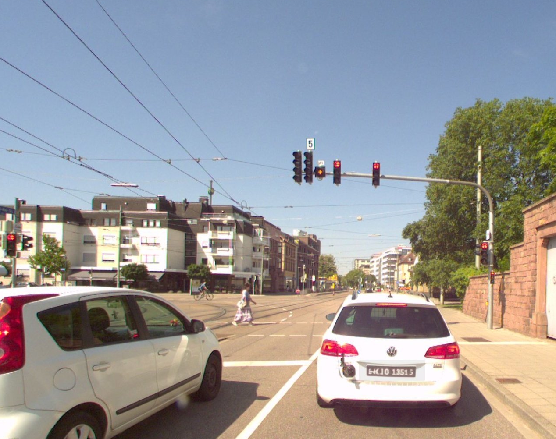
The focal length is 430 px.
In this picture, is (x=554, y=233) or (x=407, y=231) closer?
(x=554, y=233)

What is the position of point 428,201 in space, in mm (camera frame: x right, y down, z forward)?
(10578, -1359, 28875)

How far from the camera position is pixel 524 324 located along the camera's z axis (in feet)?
38.2

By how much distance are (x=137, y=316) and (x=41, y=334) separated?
1.22 m

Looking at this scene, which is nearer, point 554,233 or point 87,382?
point 87,382

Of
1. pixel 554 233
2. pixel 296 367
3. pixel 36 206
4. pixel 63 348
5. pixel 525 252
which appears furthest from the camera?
pixel 36 206

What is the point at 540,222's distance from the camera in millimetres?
10909

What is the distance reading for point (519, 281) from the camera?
12405mm

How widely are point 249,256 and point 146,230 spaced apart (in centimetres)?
1655

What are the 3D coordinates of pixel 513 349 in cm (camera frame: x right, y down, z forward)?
(531, 285, 846)

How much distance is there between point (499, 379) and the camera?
560cm

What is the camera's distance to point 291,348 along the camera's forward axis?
1013 cm

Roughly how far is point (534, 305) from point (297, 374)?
8.22 meters

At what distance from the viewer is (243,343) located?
452 inches

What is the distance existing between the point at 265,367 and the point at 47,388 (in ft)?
16.5

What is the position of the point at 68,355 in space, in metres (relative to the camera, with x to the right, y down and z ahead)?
(-1.52, 1.03, 3.53)

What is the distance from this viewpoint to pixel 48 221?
2862 inches

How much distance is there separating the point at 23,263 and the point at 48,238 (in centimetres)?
1291

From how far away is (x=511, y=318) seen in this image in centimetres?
1301

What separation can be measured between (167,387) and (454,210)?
22.8 meters

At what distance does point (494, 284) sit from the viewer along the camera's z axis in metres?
15.6

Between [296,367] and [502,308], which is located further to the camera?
[502,308]

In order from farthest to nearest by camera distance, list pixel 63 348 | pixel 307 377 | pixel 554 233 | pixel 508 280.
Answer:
pixel 508 280 > pixel 554 233 > pixel 307 377 > pixel 63 348
